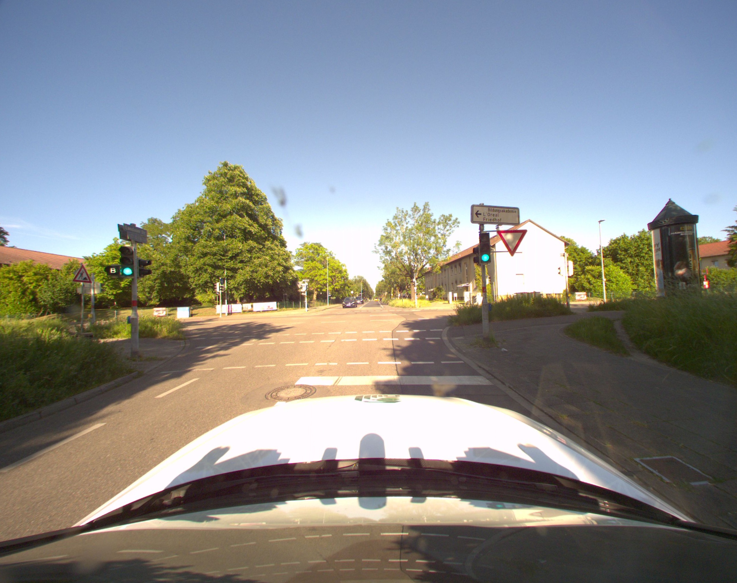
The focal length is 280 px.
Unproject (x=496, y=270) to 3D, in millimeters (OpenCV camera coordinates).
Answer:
(15463, -2353, 34868)

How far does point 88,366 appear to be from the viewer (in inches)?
210

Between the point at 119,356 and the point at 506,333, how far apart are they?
10028 millimetres

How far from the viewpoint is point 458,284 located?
4786 cm

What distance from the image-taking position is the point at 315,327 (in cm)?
1360

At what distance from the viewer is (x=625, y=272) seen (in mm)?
30726

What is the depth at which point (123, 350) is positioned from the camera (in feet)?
20.3

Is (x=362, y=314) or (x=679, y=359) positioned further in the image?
(x=362, y=314)

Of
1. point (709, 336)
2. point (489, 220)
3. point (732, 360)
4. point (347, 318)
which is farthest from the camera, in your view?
point (347, 318)

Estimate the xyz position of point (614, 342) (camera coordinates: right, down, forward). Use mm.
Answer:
(5372, 1167, 6157)

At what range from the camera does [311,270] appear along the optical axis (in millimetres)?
49728

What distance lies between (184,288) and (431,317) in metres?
28.7

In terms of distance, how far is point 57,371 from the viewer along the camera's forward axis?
184 inches

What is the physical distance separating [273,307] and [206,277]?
698cm

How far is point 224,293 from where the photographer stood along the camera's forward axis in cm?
3169

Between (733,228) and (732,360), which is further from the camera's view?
(733,228)

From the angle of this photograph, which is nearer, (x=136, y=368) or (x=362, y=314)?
(x=136, y=368)

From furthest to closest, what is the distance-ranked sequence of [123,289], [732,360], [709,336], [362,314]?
[123,289]
[362,314]
[709,336]
[732,360]

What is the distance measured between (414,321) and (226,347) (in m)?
8.94

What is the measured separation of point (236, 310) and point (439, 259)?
24.8 m

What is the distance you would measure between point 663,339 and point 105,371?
35.4 feet

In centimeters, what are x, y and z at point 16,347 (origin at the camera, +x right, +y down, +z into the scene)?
(-587, 93, 454)

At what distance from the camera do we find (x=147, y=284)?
25.8 m
